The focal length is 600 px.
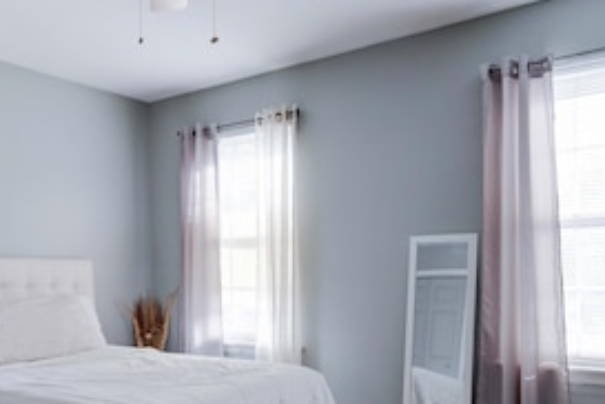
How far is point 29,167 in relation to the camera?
4158 millimetres

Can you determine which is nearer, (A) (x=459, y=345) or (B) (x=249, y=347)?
(A) (x=459, y=345)

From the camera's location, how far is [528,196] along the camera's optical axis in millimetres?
3402

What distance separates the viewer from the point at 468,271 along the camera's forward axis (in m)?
3.58

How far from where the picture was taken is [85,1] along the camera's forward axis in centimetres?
327

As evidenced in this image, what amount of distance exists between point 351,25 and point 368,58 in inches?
15.7

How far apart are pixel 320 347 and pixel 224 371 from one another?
1.32 metres

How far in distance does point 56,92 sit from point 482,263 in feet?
10.5

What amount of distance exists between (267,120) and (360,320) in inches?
62.1

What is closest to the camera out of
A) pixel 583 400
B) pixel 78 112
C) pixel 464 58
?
pixel 583 400

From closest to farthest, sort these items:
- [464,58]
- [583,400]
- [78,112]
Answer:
[583,400] → [464,58] → [78,112]

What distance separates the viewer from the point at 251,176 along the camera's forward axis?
4.58 m

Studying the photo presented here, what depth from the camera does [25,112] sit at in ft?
13.7

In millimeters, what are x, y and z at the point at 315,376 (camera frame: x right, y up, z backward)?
(65, -935, -3096)

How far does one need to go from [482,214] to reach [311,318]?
1.36 m

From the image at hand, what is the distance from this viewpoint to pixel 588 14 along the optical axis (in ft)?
11.3

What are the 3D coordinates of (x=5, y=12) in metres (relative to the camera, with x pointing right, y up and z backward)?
(-1.66, 1.03, -3.36)

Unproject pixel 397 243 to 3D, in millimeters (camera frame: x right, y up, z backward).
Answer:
(601, -286, -3910)

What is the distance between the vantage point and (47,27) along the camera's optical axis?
358 cm

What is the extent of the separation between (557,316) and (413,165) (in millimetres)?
1251

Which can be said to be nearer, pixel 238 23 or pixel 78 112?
pixel 238 23

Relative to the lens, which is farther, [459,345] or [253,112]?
[253,112]

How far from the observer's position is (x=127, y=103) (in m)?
5.01
